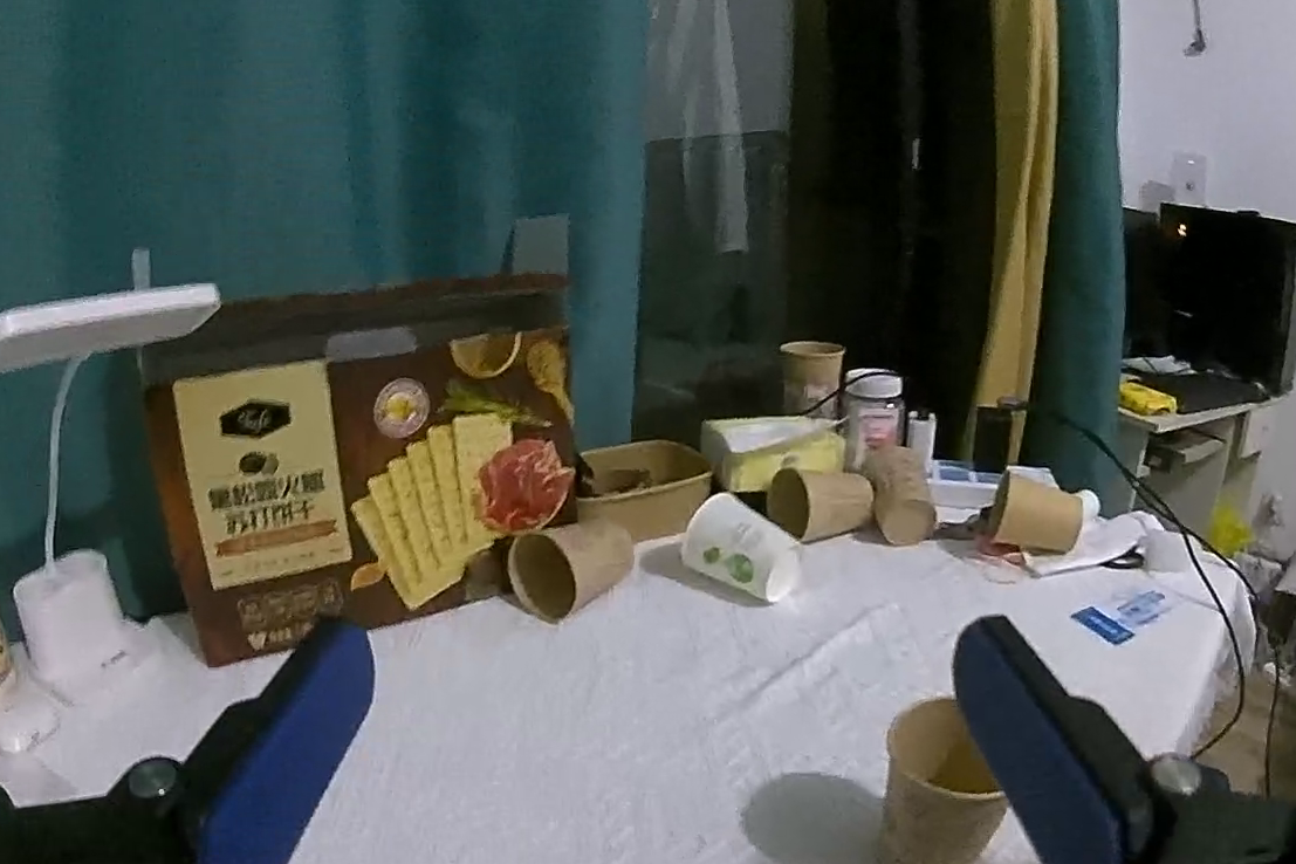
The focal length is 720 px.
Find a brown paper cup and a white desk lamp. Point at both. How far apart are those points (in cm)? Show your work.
Brown paper cup: at (561, 571), depth ≈ 56.5 cm
White desk lamp: at (80, 640), depth ≈ 38.1 cm
Difference across the image ≈ 34.9 cm
Depth difference = 56.5 - 38.1 = 18.4 cm
Straight-line distance = √(difference across the image² + depth difference²) = √(34.9² + 18.4²) = 39.5 cm
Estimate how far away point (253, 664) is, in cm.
45.1
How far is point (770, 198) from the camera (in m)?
1.46
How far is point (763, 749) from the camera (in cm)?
40.0
